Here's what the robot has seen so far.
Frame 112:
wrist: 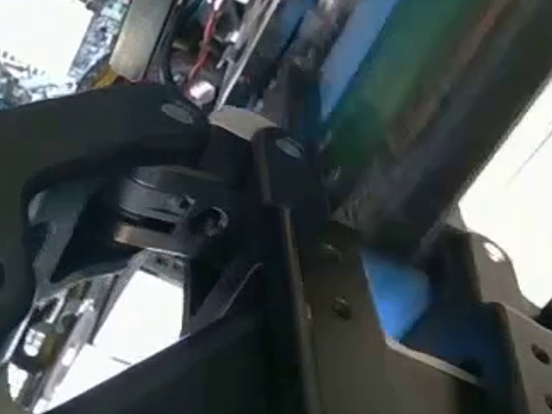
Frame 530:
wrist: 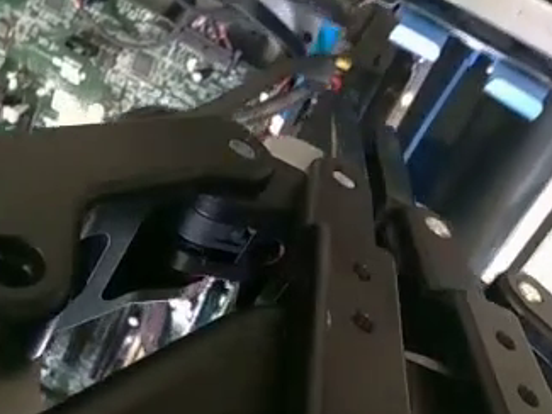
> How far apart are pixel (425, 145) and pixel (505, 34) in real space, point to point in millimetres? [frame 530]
About 170 mm.
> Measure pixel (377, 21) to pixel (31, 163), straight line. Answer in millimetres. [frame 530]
About 121 mm.
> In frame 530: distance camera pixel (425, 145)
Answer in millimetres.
About 341 mm.
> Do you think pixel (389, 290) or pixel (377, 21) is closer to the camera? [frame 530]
Pixel (389, 290).
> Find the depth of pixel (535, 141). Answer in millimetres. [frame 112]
About 382 mm.
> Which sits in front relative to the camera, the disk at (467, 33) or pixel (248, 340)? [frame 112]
Pixel (248, 340).
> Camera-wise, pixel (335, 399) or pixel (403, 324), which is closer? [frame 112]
Pixel (335, 399).
